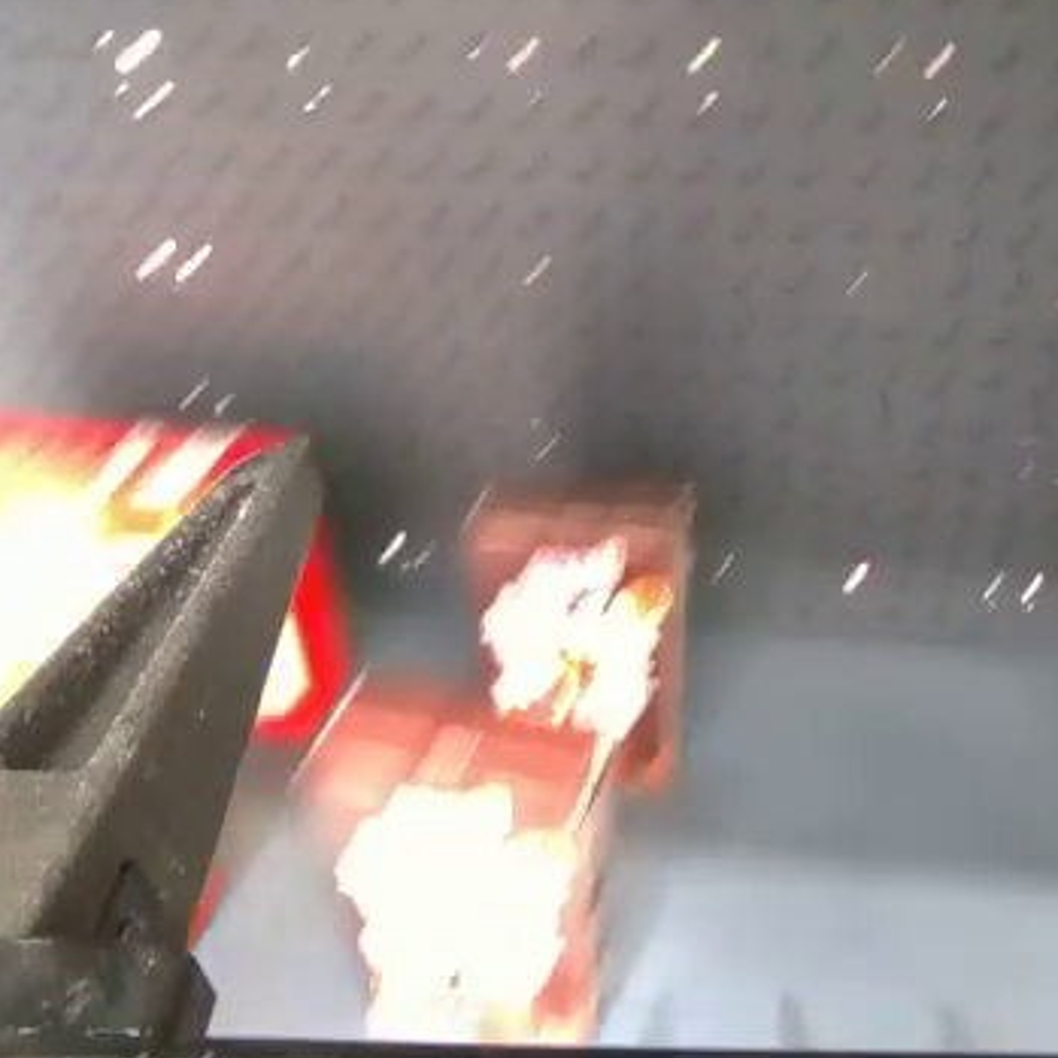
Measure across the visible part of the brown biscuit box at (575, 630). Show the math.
True size ≈ 9.0 cm
Endpoints: (481, 626), (684, 636)
Apparent size = √((684 − 481)² + (636 − 626)²) = 203 px
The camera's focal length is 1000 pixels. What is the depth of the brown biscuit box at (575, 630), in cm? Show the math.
Depth = focal length × true size / apparent size = 1000 × 9.0 / 203 = 44.3 cm
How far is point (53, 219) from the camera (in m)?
0.506
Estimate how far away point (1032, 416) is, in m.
0.485
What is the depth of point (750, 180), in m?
0.435
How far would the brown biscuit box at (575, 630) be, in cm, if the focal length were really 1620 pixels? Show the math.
Depth = focal length × true size / apparent size = 1620 × 9.0 / 203 = 71.8 cm
